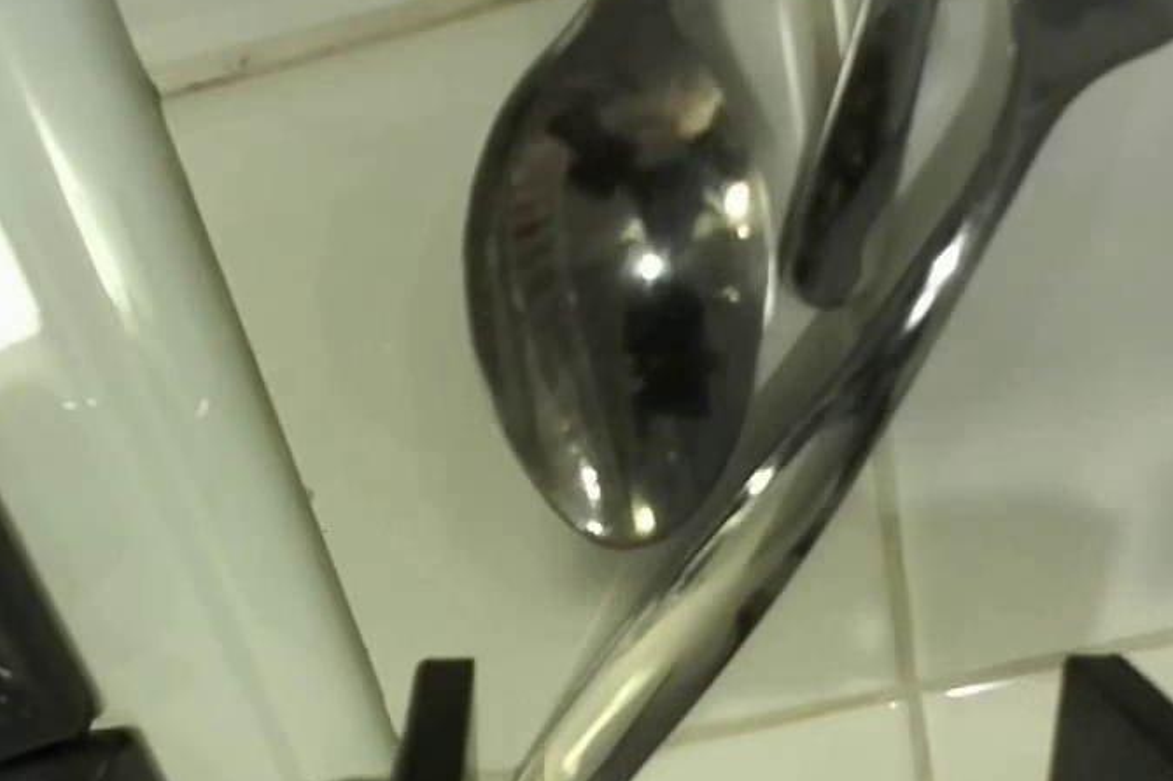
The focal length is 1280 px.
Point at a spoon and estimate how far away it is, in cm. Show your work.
Location: (618, 305)
Endpoints: (465, 247), (765, 223)
Span in pixels = √((765 - 465)² + (247 - 223)²) = 301 px
Actual span ≈ 3.4 cm
Distance from the camera = focal length × actual span / span in pixels = 1280 × 3.4 / 301 = 14.5 cm
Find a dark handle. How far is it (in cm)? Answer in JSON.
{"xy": [862, 130], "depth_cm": 15.5}
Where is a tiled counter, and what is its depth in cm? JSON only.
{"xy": [1126, 377], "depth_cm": 17.3}
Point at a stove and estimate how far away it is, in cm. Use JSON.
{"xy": [181, 552], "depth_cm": 19.0}
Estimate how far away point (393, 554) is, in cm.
18.7
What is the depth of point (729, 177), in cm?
14.3
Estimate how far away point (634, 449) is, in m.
0.151
